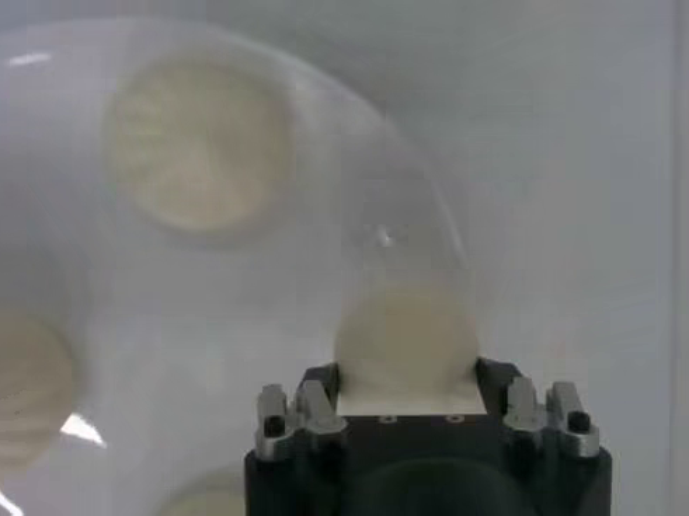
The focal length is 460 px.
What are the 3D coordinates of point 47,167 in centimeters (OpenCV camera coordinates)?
(-13.4, -4.1, 22.2)

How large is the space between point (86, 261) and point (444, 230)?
0.183m

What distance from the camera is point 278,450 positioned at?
14.6 cm

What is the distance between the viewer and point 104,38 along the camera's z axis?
0.695 ft

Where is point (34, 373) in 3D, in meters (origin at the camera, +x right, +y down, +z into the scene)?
(-0.142, 0.053, 0.225)

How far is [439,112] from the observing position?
0.283m

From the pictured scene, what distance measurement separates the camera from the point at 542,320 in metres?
0.308

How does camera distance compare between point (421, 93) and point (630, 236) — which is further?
point (630, 236)

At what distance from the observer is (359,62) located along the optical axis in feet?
0.880

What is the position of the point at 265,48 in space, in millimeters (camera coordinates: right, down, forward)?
(-37, -101, 229)

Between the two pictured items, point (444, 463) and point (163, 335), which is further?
point (163, 335)

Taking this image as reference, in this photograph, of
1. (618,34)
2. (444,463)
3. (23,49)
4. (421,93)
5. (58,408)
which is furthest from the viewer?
(618,34)

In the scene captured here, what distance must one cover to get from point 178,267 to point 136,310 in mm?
29

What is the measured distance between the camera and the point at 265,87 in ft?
0.771

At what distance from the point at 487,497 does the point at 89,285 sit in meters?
0.200

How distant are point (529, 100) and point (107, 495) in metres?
0.334

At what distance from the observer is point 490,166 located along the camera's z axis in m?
0.294

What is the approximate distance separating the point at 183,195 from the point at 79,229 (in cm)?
4.8

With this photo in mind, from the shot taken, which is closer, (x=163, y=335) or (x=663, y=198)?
(x=163, y=335)

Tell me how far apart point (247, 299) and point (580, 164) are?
243 mm

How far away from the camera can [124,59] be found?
0.217 meters

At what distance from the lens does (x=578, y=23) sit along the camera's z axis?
1.016 feet

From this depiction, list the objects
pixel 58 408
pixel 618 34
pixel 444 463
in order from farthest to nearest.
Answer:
pixel 618 34
pixel 58 408
pixel 444 463
